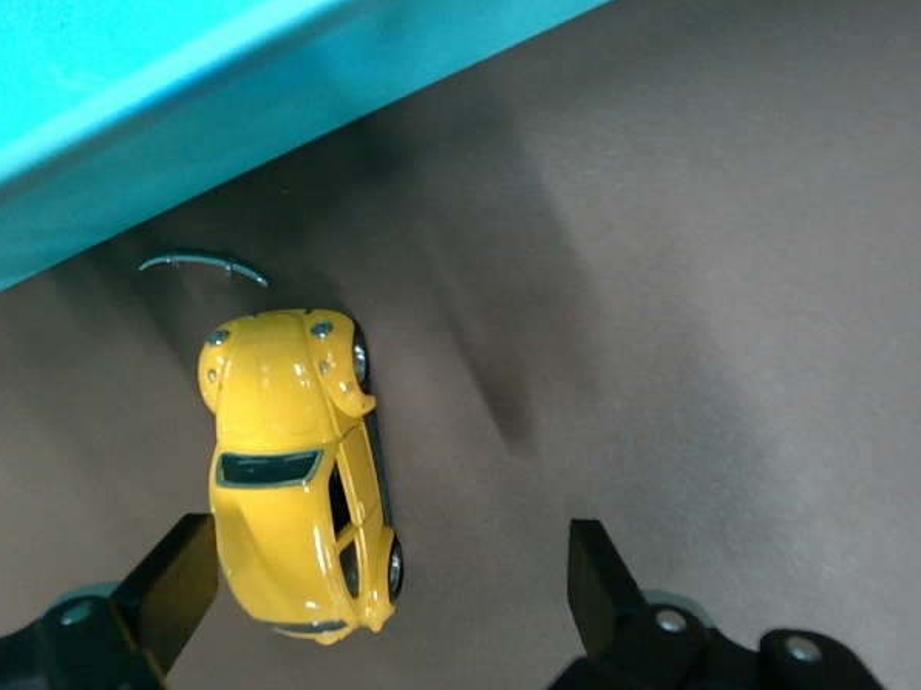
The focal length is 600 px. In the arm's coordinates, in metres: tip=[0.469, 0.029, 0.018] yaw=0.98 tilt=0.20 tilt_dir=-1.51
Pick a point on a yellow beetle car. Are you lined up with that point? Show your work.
Yellow beetle car: at (308, 544)
Spot straight below the gripper: (412, 502)
Gap right in the picture ~ -0.021 m
Gap up in the picture ~ 0.005 m (as if seen from straight overhead; perspective puts the point's pixel below the landing spot)
Picture right, in the arm's axes = (cos(yaw), sin(yaw)) = (cos(0.98), sin(0.98)) = (0.557, 0.830)
Picture up, in the arm's axes = (-sin(yaw), cos(yaw)) = (-0.830, 0.557)
Move = gap right * picture right + gap up * picture up = -0.021 * (0.557, 0.830) + 0.005 * (-0.830, 0.557) = (-0.016, -0.015) m
New position = tip + move = (0.469, 0.029) + (-0.016, -0.015) = (0.453, 0.014) m
Length of the move = sqrt((-0.016)**2 + (-0.015)**2) = 0.022 m
Lined up (within 0.02 m)? 0.022 >= 0.02, so no
